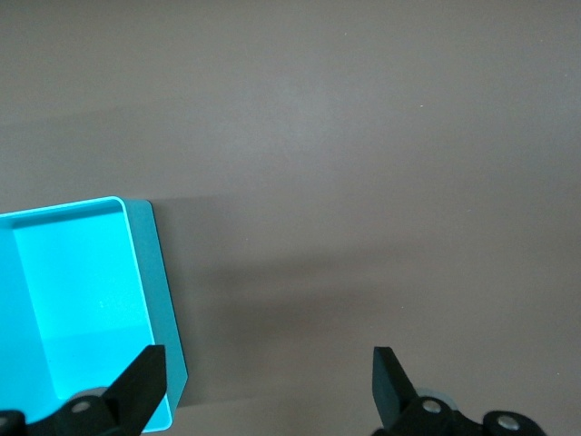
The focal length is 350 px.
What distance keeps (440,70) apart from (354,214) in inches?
9.65

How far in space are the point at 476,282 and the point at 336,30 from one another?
0.438 m

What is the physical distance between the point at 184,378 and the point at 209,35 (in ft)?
1.708

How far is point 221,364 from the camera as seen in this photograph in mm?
569

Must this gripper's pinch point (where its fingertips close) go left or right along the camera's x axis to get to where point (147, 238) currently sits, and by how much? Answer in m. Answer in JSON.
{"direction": "left", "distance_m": 0.196}

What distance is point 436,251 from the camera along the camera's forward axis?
0.544 meters

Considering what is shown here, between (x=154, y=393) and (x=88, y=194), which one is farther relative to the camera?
(x=88, y=194)

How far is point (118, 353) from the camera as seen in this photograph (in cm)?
56.5

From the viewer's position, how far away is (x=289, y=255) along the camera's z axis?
546 mm

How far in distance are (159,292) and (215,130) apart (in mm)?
250

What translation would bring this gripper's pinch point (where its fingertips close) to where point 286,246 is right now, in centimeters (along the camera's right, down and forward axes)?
(0.0, -2.4, 38.0)

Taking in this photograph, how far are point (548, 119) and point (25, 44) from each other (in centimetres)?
77.6

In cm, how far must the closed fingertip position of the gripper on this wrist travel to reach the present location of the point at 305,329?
41.2

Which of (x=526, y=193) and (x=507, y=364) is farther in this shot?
(x=507, y=364)

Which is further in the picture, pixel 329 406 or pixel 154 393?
pixel 329 406

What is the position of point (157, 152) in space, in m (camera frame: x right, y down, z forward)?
(-0.204, -0.105, 0.527)

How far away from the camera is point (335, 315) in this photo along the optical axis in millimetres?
557

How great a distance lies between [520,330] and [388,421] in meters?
0.559

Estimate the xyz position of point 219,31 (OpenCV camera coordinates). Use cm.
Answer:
(-10.7, -27.6, 50.6)

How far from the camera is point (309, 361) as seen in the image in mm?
567

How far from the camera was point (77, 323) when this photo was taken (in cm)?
55.9

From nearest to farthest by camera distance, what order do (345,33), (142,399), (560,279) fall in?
(142,399)
(345,33)
(560,279)

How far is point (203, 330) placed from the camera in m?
0.561

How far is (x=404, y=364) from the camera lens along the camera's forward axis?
567 mm

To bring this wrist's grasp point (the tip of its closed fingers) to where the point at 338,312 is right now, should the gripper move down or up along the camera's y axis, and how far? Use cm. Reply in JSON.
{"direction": "down", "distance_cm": 8.0}

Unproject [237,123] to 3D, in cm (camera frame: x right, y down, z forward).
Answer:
(-8.3, -14.5, 52.2)

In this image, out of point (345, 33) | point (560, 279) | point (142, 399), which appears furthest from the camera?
point (560, 279)
